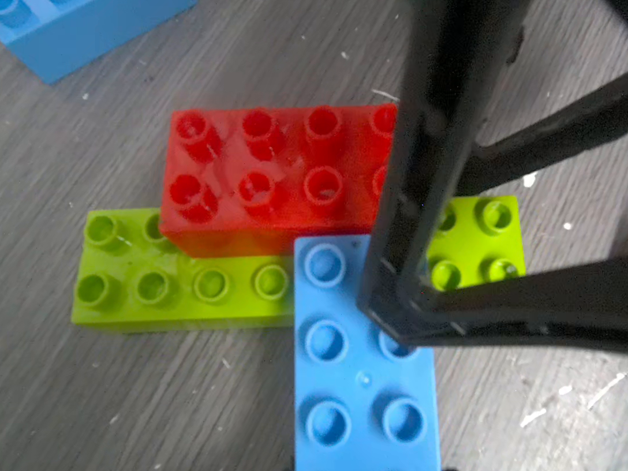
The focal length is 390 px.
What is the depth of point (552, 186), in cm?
13.8
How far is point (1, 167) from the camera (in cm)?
13.4
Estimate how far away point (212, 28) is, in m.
0.15
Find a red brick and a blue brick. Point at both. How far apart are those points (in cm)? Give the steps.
Red brick: pixel (279, 176), depth ~ 9.7 cm
Blue brick: pixel (363, 399), depth ~ 8.4 cm
Gap across the image ~ 5.3 cm
Depth gap = 9.7 - 8.4 = 1.3 cm
Distance = sqrt(gap across the image**2 + depth gap**2) = sqrt(5.3**2 + 1.3**2) = 5.5 cm
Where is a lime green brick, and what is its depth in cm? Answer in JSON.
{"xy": [171, 297], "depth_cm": 10.3}
